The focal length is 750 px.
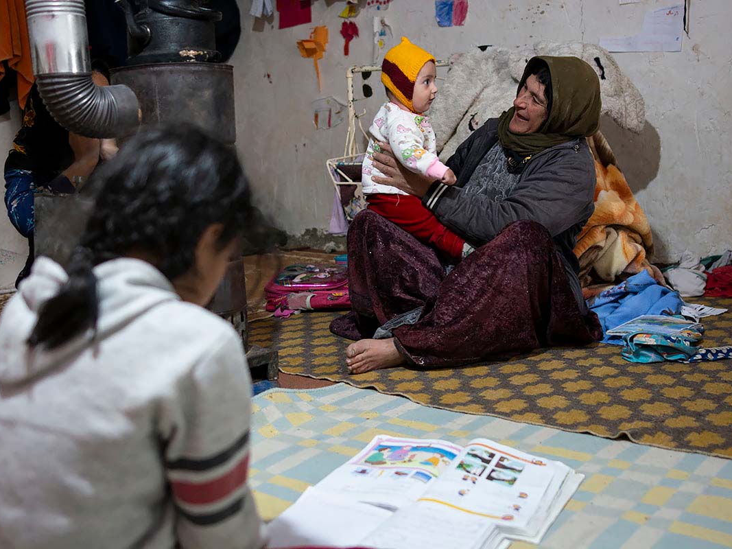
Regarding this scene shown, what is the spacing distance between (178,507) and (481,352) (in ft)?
5.59

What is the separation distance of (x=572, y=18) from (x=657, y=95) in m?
0.56

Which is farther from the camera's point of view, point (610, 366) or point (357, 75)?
point (357, 75)

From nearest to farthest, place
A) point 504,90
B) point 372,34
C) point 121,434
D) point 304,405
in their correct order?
point 121,434 < point 304,405 < point 504,90 < point 372,34

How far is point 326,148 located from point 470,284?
9.15 ft

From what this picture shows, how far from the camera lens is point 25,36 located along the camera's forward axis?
165 inches

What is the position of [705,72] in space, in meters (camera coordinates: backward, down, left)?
(-3.50, -0.93, -1.56)

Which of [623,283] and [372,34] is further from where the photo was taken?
[372,34]

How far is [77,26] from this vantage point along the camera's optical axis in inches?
84.3

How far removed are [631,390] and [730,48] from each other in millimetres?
2028

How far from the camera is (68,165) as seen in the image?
265 centimetres

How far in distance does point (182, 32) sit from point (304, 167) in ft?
9.06

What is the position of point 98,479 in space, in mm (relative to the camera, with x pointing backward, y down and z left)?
(-790, 217, 283)

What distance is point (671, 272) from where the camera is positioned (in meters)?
3.41

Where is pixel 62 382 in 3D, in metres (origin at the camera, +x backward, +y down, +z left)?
(-0.79, 0.11, 0.32)

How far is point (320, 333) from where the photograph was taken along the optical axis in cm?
299

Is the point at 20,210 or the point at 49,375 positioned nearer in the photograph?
the point at 49,375

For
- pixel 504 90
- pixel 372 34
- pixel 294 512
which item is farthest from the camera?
pixel 372 34

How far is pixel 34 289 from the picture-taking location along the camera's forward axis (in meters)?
0.82

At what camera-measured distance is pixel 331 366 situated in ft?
8.25

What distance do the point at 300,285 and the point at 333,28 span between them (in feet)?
6.39

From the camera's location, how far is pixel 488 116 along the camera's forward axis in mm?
3484

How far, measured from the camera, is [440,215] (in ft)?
8.44
